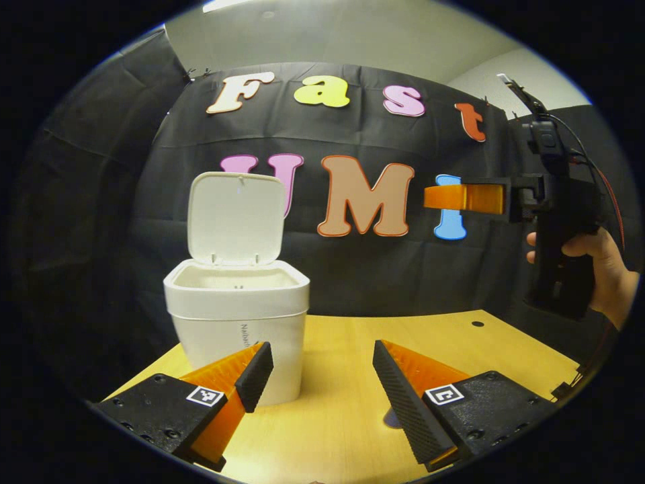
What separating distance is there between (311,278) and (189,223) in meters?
0.473

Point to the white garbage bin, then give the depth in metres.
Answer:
(236, 323), 0.219 metres

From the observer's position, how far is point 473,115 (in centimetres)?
60.8

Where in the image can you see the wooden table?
(350, 417)

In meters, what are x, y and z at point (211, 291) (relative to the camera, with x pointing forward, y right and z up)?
(0.205, -0.122, -0.061)

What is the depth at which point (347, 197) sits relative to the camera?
2.201ft

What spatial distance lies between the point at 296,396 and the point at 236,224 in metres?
0.395

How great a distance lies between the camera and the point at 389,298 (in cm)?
74.2

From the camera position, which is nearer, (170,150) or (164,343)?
(170,150)

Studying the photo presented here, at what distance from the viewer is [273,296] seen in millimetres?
236

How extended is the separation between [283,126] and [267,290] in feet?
2.282

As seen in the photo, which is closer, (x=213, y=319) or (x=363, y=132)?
(x=213, y=319)

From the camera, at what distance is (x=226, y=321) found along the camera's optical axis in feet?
0.703

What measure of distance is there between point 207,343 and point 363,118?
2.856 feet

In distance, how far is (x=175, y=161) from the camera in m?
0.654

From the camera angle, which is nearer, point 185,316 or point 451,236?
point 185,316

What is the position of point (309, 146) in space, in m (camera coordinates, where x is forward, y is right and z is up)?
(0.666, -0.045, 0.373)

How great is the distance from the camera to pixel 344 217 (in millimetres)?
686

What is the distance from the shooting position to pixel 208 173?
337mm
